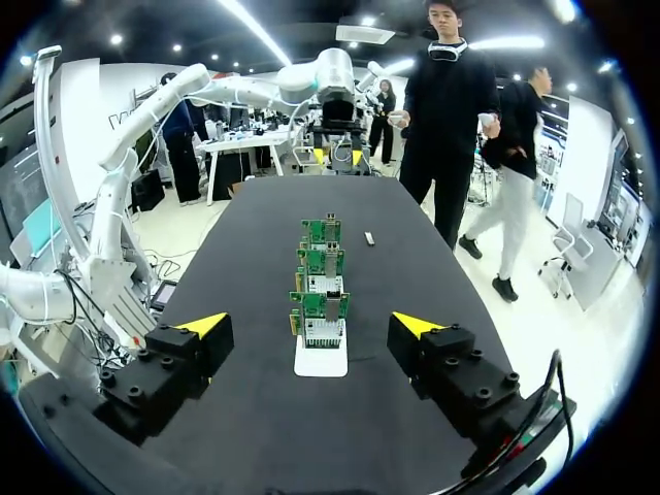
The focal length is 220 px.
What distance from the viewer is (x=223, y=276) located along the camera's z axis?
0.453 metres

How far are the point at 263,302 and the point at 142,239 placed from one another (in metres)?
2.482

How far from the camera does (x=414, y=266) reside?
1.514ft

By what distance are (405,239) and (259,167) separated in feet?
10.056

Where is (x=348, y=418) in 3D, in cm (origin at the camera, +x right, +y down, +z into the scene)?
(4.1, 24.2, 22.3)

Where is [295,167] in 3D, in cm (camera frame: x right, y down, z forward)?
(-30.1, -99.4, 283.8)

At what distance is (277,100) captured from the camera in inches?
19.78

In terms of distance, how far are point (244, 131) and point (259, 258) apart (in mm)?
2433

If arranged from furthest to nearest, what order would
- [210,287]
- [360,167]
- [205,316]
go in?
1. [360,167]
2. [210,287]
3. [205,316]

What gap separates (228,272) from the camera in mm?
464

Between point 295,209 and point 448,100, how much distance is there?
2.928ft

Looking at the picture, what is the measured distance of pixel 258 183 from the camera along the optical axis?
0.899 meters

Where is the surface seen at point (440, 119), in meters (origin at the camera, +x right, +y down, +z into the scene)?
(0.597, -0.591, 0.813)

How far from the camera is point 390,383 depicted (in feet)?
0.854

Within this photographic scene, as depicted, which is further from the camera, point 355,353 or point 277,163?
point 277,163

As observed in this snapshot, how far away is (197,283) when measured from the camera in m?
0.435

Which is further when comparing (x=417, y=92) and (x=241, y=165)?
(x=241, y=165)

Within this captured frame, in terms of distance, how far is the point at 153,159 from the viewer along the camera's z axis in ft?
8.638

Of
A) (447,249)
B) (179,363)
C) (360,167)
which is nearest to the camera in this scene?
(179,363)

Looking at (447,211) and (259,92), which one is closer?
(259,92)

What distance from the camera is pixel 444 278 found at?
421 mm

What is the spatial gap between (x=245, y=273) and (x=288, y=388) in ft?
0.880

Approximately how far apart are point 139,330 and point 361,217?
2.787ft
